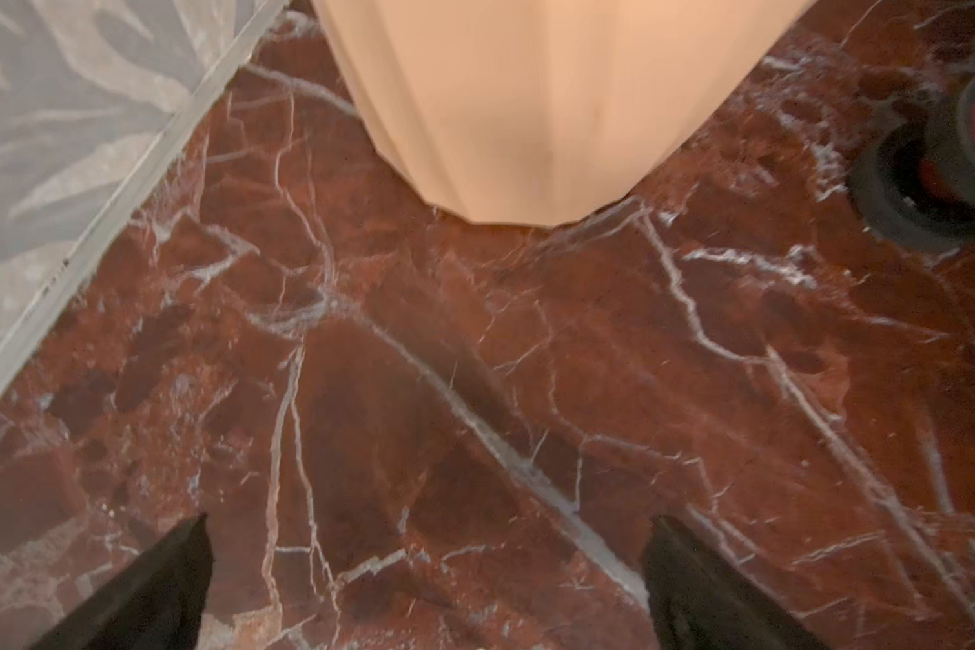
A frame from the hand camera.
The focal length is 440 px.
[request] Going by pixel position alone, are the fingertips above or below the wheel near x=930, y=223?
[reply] below
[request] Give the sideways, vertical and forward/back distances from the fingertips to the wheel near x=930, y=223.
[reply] 21.2 cm to the right, then 3.1 cm up, then 11.3 cm forward
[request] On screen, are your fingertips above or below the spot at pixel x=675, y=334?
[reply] below
